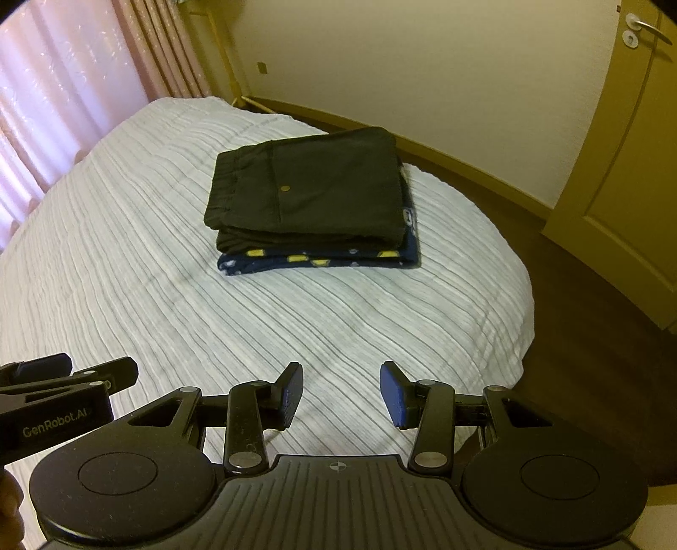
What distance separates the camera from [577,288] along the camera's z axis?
97.1 cm

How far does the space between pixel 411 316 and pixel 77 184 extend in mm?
1204

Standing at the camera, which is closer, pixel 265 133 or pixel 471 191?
pixel 265 133

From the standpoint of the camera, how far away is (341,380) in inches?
15.21

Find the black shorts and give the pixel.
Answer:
(308, 187)

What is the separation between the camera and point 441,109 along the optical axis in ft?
3.736

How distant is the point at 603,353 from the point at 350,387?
1.051 metres

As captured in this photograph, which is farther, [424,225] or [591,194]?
[591,194]

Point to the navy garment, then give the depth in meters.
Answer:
[317, 260], 0.462 meters

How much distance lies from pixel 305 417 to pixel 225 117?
0.849m

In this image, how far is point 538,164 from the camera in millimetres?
1007

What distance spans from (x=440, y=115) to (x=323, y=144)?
97.4cm

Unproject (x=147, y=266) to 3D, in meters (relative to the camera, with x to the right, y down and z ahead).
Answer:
(-0.378, -0.062, 0.548)

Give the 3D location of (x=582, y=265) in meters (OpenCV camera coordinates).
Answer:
(1.013, -0.132, 1.013)

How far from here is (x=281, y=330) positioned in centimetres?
42.8

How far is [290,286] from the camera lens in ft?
1.496

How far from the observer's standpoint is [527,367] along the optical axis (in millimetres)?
871

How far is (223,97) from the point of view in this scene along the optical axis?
1667 millimetres

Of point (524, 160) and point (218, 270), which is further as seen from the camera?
point (524, 160)
